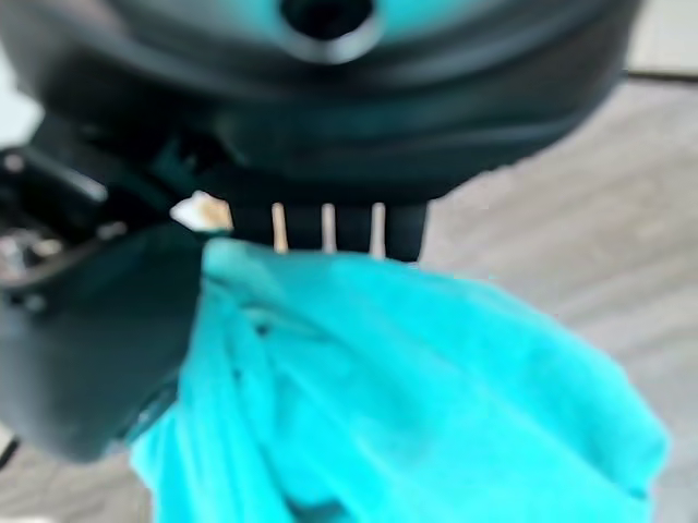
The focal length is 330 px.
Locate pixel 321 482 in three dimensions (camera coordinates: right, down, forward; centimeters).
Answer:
(-1.0, 7.8, 12.3)

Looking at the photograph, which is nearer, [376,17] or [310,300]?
[376,17]

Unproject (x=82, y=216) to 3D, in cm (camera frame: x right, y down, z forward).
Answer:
(-4.9, -1.0, 6.1)

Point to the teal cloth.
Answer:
(413,382)

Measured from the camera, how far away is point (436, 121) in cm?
6.1

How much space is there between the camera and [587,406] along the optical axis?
14.1 cm

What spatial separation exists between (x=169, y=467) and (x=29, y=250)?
91 millimetres

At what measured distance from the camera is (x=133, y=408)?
0.078m

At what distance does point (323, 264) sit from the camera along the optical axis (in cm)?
10.8

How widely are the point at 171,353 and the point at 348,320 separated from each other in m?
0.050

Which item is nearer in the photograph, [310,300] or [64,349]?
[64,349]

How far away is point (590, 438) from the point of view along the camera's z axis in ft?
0.463

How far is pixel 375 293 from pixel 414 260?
0.118 ft

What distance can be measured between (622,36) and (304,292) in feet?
0.301

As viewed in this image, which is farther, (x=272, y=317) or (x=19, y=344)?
(x=272, y=317)

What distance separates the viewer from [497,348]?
117 millimetres

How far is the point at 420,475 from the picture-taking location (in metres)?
0.124

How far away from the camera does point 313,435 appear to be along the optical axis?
106 mm
